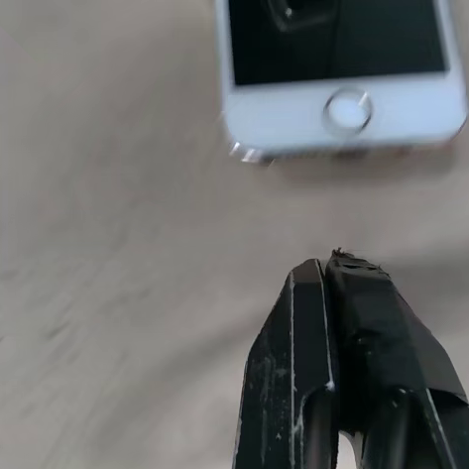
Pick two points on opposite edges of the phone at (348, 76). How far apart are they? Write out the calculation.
Real span ≈ 6.2 cm
Edge pixels: (221, 76), (462, 76)
Apparent span = 462 - 221 = 241 px
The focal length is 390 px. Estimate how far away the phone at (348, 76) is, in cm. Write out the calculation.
Distance = focal length · real span / apparent span = 390 · 6.2 / 241 = 10.0 cm
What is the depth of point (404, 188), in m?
0.105
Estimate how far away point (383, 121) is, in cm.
9.8
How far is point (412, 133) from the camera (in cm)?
9.9
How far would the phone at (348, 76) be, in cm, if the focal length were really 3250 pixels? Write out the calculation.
Distance = focal length · real span / apparent span = 3250 · 6.2 / 241 = 83.6 cm
